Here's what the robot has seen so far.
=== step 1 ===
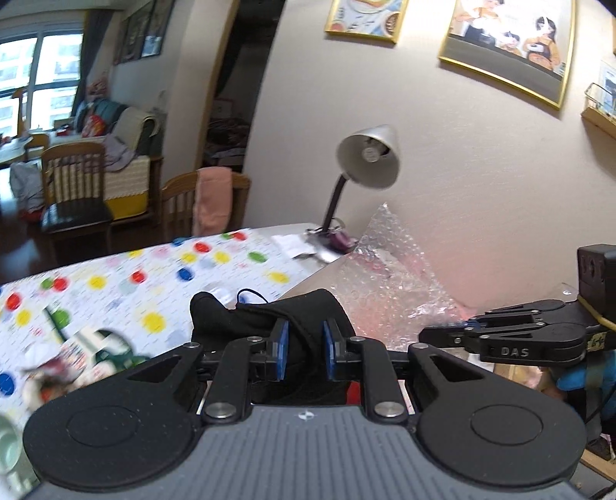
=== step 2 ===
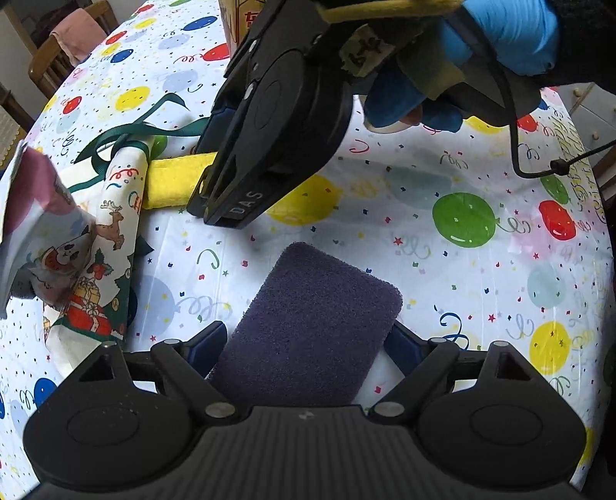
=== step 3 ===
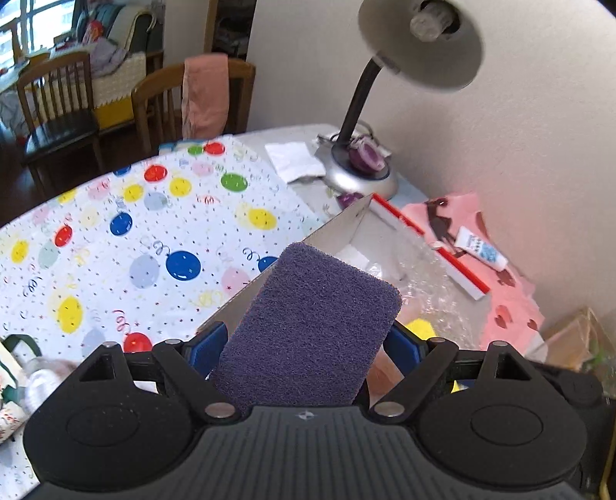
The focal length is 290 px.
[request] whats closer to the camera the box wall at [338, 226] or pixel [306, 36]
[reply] The box wall at [338, 226].
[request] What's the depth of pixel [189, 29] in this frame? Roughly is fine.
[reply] 133cm.
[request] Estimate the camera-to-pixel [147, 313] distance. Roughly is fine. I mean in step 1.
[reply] 48cm.
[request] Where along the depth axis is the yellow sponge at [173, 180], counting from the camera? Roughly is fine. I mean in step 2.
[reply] 18cm.
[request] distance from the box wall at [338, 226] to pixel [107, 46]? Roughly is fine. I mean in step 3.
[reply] 186cm.
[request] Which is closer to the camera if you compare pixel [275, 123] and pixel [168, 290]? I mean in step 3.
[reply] Pixel [168, 290].
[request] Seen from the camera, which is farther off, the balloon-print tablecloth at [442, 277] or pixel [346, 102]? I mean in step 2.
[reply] The balloon-print tablecloth at [442, 277].
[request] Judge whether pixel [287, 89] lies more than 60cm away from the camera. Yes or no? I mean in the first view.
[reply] Yes.
